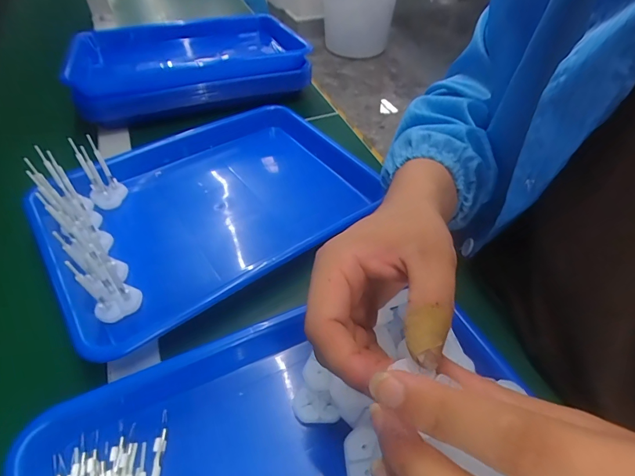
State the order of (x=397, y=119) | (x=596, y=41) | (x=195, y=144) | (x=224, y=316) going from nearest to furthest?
(x=596, y=41), (x=224, y=316), (x=195, y=144), (x=397, y=119)

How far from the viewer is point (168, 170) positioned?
1.491 ft

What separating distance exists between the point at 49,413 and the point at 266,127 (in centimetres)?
40.1

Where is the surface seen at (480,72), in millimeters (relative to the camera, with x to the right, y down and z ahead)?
(151, -153, 342)

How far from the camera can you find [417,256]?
203 mm

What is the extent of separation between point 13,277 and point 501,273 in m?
0.94

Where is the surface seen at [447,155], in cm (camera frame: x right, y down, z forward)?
(10.6, -6.7, 30.0)

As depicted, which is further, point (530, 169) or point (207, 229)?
point (207, 229)

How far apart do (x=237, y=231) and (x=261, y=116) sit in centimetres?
20.4

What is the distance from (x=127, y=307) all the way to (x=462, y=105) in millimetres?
339

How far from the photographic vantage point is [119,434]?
26.0 centimetres

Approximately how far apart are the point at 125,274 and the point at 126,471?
16.5 centimetres

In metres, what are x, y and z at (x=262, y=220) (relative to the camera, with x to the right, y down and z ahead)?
(-0.061, -0.019, 0.408)

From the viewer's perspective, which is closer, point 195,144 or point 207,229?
point 207,229

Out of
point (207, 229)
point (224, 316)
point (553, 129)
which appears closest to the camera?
point (553, 129)

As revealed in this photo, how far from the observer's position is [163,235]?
391mm

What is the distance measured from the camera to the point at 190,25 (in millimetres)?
629

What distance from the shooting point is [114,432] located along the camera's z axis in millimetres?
260

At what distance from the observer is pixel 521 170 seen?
256 millimetres

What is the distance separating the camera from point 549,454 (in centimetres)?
10.9

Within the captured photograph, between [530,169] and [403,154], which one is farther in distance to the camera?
[403,154]

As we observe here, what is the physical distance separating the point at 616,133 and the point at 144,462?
364mm

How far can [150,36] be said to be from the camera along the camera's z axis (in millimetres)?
627
